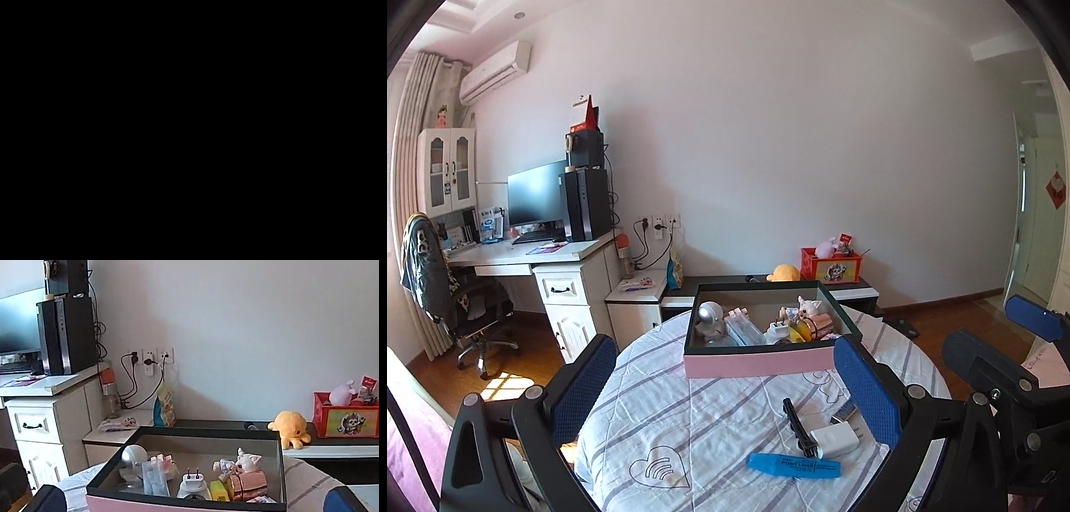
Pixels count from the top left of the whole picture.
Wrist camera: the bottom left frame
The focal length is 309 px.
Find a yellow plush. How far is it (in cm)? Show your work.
Pixel: (291, 427)
Opposite edges: (278, 413), (304, 445)
Apparent size = √((304 − 278)² + (445 − 413)²) = 41 px
Physical size ≈ 18.3 cm
Distance = focal length × physical size ÷ apparent size = 309 × 18.3 ÷ 41 = 137.9 cm
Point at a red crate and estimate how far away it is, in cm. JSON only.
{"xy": [349, 417], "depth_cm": 129.9}
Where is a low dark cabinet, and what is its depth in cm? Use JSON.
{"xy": [349, 454], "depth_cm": 118.5}
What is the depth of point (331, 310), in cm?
137.5
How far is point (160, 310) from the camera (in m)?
1.548
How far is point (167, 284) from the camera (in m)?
1.501
